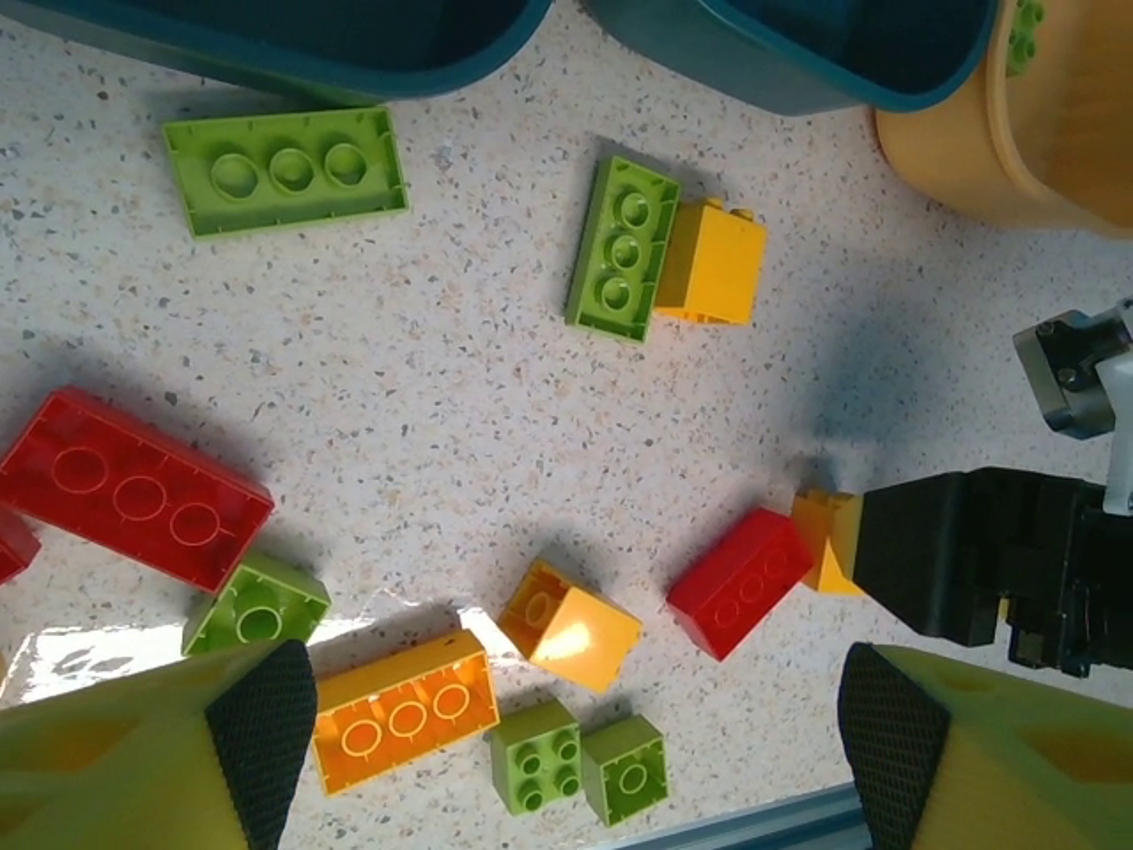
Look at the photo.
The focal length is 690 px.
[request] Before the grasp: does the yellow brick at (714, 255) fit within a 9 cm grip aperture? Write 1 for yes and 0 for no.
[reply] 1
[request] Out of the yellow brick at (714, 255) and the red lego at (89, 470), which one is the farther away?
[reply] yellow brick
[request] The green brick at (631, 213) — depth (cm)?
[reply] 26.2
